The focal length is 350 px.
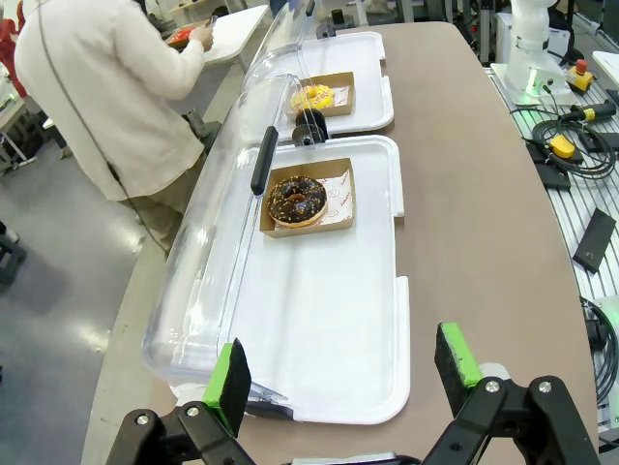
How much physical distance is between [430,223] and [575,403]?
1.068 feet

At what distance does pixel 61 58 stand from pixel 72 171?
2.693 meters

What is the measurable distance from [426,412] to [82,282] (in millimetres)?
2116

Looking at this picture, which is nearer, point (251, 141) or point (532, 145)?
point (251, 141)

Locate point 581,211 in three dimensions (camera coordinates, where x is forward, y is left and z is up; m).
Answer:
(0.586, -0.582, 0.055)

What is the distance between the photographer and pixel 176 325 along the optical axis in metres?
0.300

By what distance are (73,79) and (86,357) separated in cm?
150.4

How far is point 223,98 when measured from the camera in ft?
8.334

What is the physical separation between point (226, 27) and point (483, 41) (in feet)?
5.810

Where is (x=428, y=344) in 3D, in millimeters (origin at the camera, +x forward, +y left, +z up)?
(395, -146, -129)

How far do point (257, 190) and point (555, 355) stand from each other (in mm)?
401

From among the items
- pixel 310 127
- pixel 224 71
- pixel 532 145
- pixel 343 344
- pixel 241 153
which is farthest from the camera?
pixel 224 71

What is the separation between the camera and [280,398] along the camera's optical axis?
0.376 metres

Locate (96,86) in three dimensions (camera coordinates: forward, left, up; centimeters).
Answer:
(60.8, 45.6, 32.3)

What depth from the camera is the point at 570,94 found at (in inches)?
30.06

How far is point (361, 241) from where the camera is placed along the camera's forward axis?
494 millimetres

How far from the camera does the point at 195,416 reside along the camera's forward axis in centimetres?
9.3

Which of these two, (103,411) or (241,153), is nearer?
(241,153)

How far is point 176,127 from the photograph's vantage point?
2.735 ft

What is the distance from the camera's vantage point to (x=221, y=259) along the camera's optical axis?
314mm

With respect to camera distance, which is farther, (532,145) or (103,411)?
(103,411)

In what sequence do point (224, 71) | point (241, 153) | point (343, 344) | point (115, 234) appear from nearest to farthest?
point (241, 153) < point (343, 344) < point (115, 234) < point (224, 71)

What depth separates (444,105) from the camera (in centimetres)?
64.1
